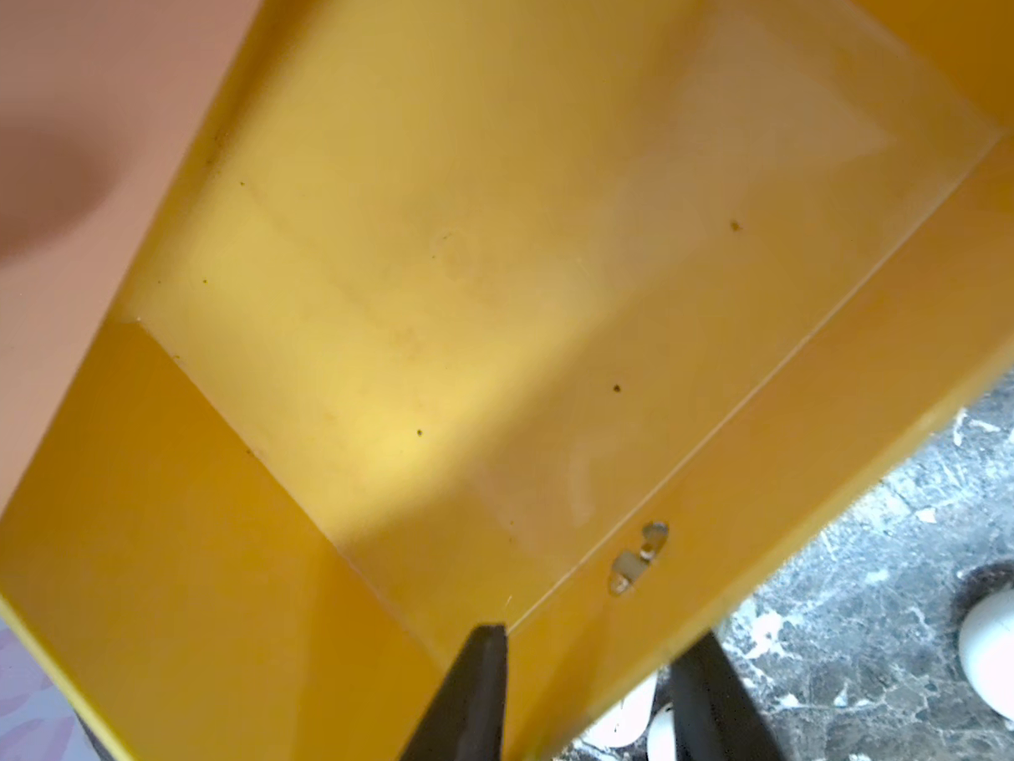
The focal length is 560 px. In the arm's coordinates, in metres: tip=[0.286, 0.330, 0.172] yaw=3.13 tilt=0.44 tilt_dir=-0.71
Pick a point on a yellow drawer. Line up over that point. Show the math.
Yellow drawer: at (686, 140)
Spot straight below the gripper: (586, 659)
Error right in the picture ≈ 0.002 m
Error up in the picture ≈ 0.087 m
Picture right, in the arm's axes = (cos(yaw), sin(yaw)) = (cos(3.13), sin(3.13)) = (-1.000, 0.012)
Picture up, in the arm's axes = (-sin(yaw), cos(yaw)) = (-0.012, -1.000)
Move = error right × picture right + error up × picture up = 0.002 × (-1.000, 0.012) + 0.087 × (-0.012, -1.000) = (-0.003, -0.087) m
New position = tip + move = (0.286, 0.330) + (-0.003, -0.087) = (0.283, 0.243) m
Length of the move = √((-0.003)² + (-0.087)²) = 0.087 m
Lined up already (within 0.02 m)? 0.087 ≥ 0.02, so no
